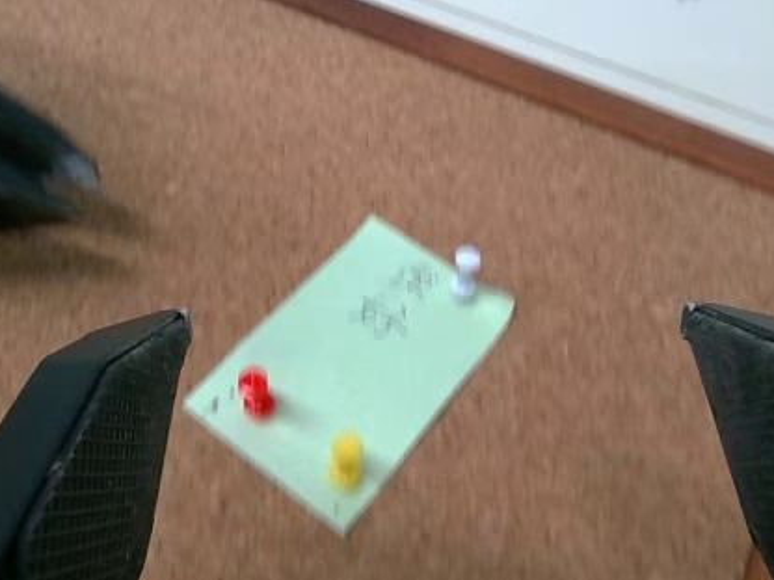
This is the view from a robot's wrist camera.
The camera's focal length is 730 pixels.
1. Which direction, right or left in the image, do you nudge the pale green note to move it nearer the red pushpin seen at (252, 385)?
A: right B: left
B
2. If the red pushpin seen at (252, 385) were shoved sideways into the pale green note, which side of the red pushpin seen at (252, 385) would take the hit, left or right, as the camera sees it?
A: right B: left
A
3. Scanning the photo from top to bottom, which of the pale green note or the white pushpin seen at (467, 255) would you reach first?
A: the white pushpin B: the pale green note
A
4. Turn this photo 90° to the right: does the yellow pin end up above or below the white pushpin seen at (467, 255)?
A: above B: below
A
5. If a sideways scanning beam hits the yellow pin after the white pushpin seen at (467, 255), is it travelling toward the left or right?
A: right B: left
B
